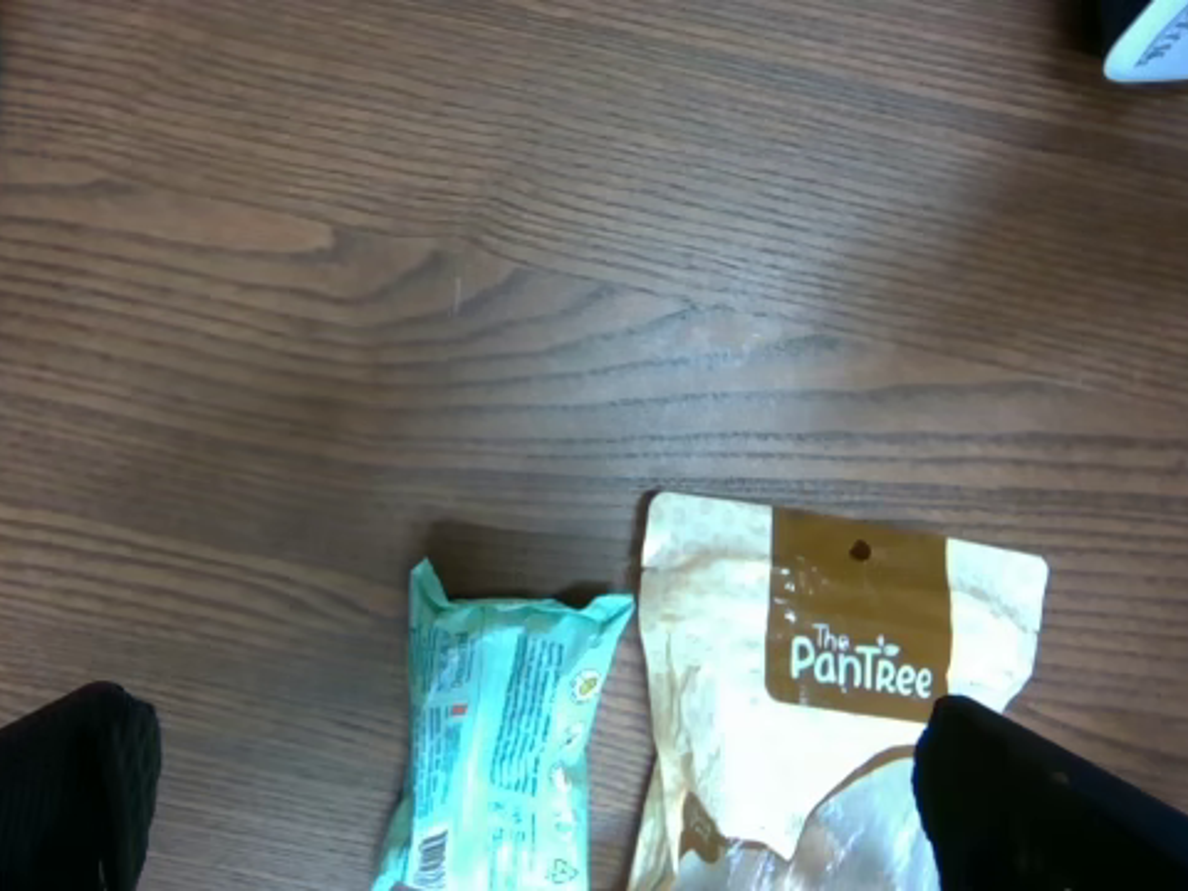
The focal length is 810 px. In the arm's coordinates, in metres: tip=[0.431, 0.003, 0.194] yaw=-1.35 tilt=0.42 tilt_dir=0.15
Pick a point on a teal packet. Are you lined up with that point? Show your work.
Teal packet: pixel (508, 657)
Where the gripper would land: (508, 518)
Error right in the image: about 0.000 m
Error up in the image: about -0.042 m
Image right, in the arm's axes = (cos(yaw), sin(yaw)) = (cos(-1.35), sin(-1.35)) = (0.219, -0.976)
Image up, in the arm's axes = (-sin(yaw), cos(yaw)) = (0.976, 0.219)
Move = error right * image right + error up * image up = 0.000 * (0.219, -0.976) + (-0.042) * (0.976, 0.219) = (-0.041, -0.009) m
Target = tip + move = (0.431, 0.003) + (-0.041, -0.009) = (0.390, -0.006) m
Distance to move = sqrt((-0.041)^2 + (-0.009)^2) = 0.042 m
Lined up (within 0.02 m)? 0.042 >= 0.02, so no
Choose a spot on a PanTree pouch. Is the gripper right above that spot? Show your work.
PanTree pouch: pixel (820, 619)
Where the gripper would land: (508, 518)
Error right in the image: about 0.107 m
Error up in the image: about -0.031 m
Image right, in the arm's axes = (cos(yaw), sin(yaw)) = (cos(-1.35), sin(-1.35)) = (0.219, -0.976)
Image up, in the arm's axes = (-sin(yaw), cos(yaw)) = (0.976, 0.219)
Move = error right * image right + error up * image up = 0.107 * (0.219, -0.976) + (-0.031) * (0.976, 0.219) = (-0.007, -0.111) m
Target = tip + move = (0.431, 0.003) + (-0.007, -0.111) = (0.424, -0.108) m
Distance to move = sqrt((-0.007)^2 + (-0.111)^2) = 0.111 m
Lined up (within 0.02 m)? 0.111 >= 0.02, so no
